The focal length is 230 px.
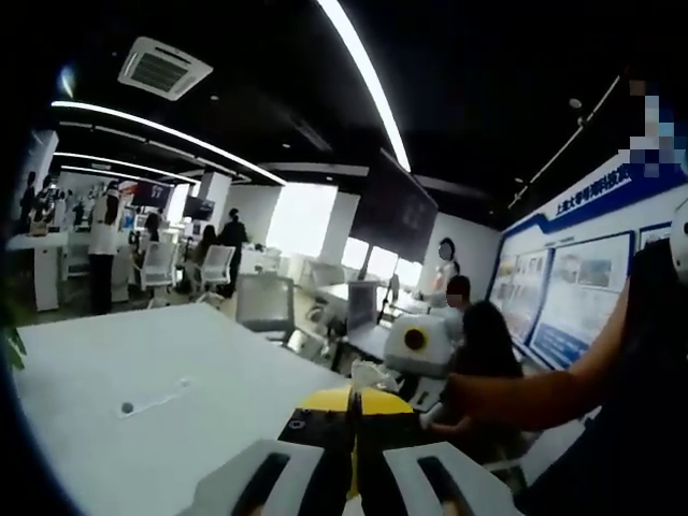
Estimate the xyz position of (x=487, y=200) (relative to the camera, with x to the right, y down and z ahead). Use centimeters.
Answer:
(216.3, -132.0, 312.5)

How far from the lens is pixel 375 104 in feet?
4.90

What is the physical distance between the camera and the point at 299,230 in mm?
5125

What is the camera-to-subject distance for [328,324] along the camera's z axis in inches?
92.63

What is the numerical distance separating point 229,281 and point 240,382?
2759mm

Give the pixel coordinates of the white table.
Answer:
[161,419]

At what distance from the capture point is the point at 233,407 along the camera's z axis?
18.83 inches

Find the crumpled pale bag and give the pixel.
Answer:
(371, 376)

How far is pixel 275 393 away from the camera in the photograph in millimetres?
606

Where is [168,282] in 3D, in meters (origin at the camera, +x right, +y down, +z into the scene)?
(-2.157, 0.015, 1.961)

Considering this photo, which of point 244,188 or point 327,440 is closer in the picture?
point 327,440

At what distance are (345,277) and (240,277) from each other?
9.321 feet

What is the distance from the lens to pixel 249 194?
543.4 cm

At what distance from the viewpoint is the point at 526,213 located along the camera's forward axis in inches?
100.99

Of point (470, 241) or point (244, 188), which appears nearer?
point (470, 241)

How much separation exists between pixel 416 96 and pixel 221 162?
195.53 inches

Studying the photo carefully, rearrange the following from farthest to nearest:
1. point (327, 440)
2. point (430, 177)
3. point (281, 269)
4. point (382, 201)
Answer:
point (281, 269), point (430, 177), point (382, 201), point (327, 440)

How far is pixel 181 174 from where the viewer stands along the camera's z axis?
501.7 cm

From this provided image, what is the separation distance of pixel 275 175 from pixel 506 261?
17.164 ft
